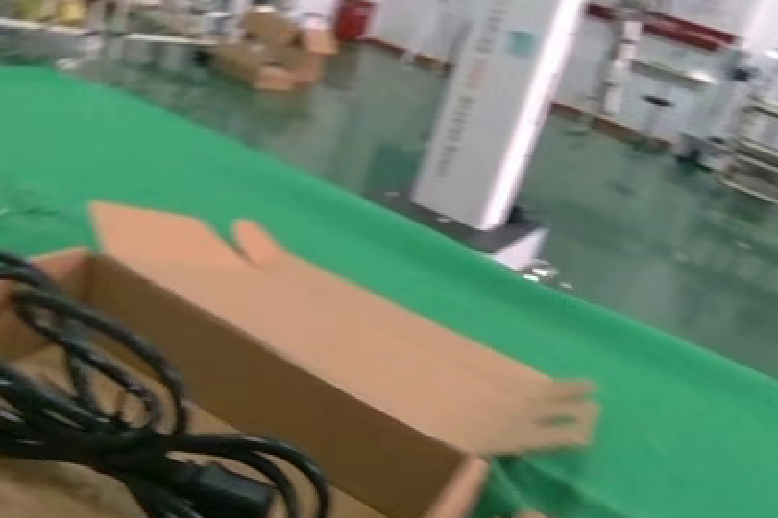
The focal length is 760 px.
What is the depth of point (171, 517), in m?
0.298
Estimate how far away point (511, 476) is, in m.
0.410
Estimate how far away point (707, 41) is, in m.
5.829
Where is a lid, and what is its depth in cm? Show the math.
Location: (469, 396)
Edge pixels: (93, 209), (581, 444)
Apparent size = √((581 − 93)² + (444 − 209)²) = 542 px
Real size ≈ 30.9 cm
Distance = focal length × real size ÷ apparent size = 760 × 30.9 ÷ 542 = 43.3 cm
